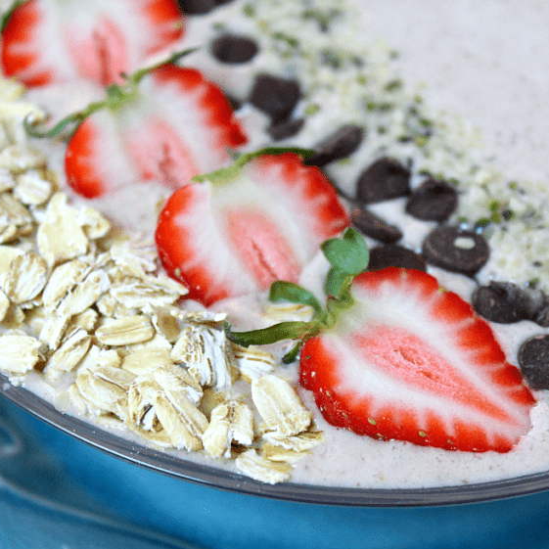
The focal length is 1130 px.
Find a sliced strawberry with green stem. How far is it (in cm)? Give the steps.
Position in the image: (402, 359)
Opposite edges: (273, 289), (528, 427)
Apparent size = √((528 − 273)² + (427 − 289)²) = 290 px
True size ≈ 4.1 cm
Depth = focal length × true size / apparent size = 1130 × 4.1 / 290 = 16.0 cm
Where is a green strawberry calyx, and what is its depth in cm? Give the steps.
Position in the image: (108, 103)
Opposite edges: (31, 136), (194, 48)
Apparent size = √((194 − 31)² + (136 − 48)²) = 185 px
True size ≈ 3.0 cm
Depth = focal length × true size / apparent size = 1130 × 3.0 / 185 = 18.3 cm
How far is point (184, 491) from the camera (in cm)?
18.1
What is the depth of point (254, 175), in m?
0.17
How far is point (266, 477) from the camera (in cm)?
15.1
